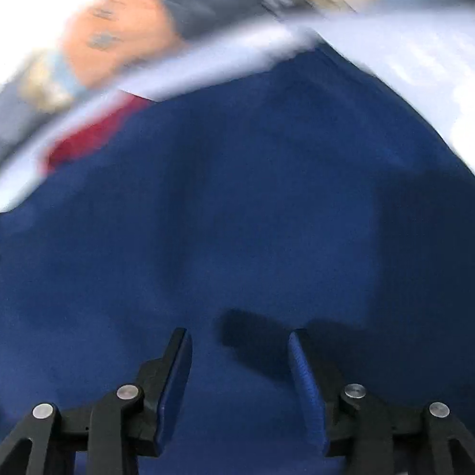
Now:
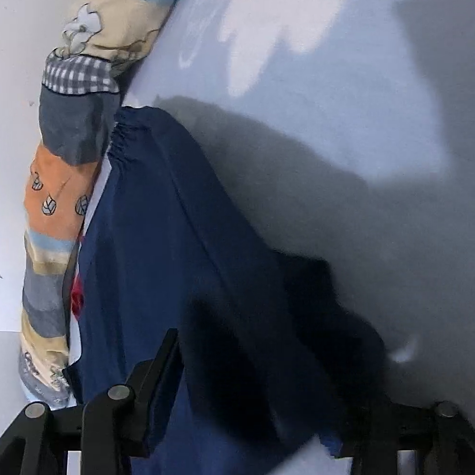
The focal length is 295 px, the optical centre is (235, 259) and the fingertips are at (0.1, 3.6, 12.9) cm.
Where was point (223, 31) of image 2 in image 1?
[455, 97]
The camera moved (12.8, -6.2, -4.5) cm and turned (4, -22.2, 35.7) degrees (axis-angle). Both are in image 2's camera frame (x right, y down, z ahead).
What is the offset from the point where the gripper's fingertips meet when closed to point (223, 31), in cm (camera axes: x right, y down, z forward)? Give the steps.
Match in image 1: (455, 97)
Lens distortion: too large to triangulate
Depth by eye ≈ 16.3 cm
Right of the camera ≈ -0.8 cm
Down from the camera ≈ -16.2 cm
From the fingertips = (right, down, depth) - fingertips = (-0.8, -16.2, 16.3) - (0.1, 3.6, 12.9) = (-0.9, -19.8, 3.4) cm
Would closing now pinch that exact spot? no
